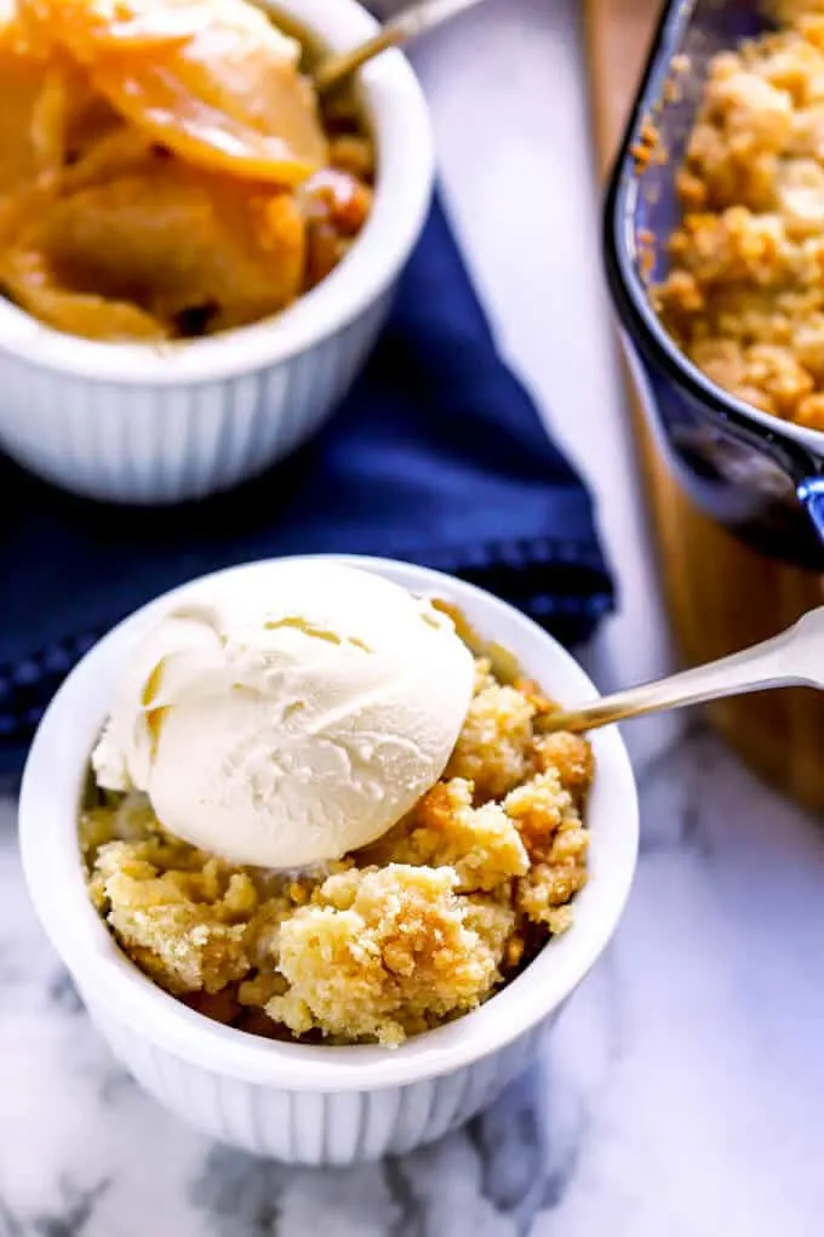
Q1. Teleop here, how wide is the white ramekin at (312, 1077) so I can set the jaws?
[1] 1 in
[2] 2 in
[3] 4 in
A1. 3

Q2. What is the true length of the apple crumble at (366, 902), not its size in pixels?
[1] 3 in
[2] 2 in
[3] 4 in
A2. 1

Q3. Ignore everything else; how wide is the scoop of vanilla ice cream at (290, 714)?
[1] 5 in
[2] 1 in
[3] 2 in
A3. 3

Q4. I'd like to know the width of the ramekin rim at (321, 1059).
[1] 7 in
[2] 3 in
A4. 2

